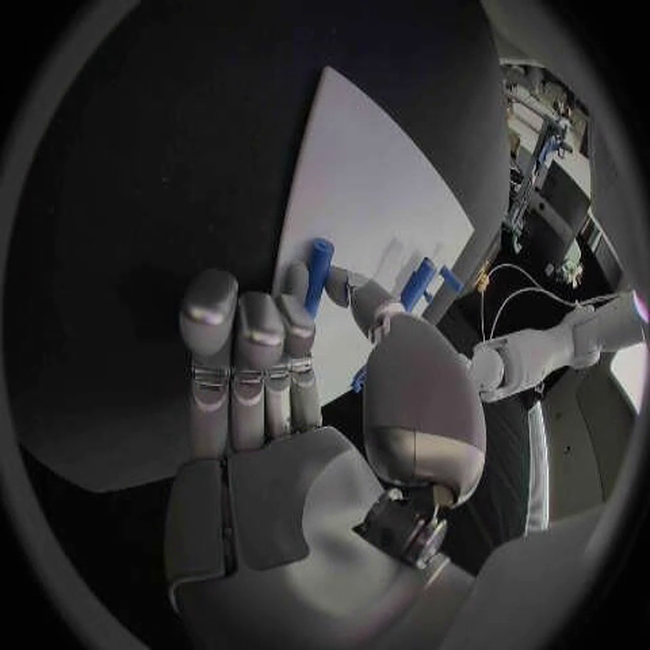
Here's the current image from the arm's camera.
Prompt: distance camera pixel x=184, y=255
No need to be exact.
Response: About 8 centimeters.

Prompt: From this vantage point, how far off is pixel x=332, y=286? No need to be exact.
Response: About 12 centimeters.

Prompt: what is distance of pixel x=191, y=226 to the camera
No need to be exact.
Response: About 7 centimeters.

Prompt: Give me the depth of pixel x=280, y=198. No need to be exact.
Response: About 9 centimeters.

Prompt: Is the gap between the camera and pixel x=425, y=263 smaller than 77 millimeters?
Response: No.

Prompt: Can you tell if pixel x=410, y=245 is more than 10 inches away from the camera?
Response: No.

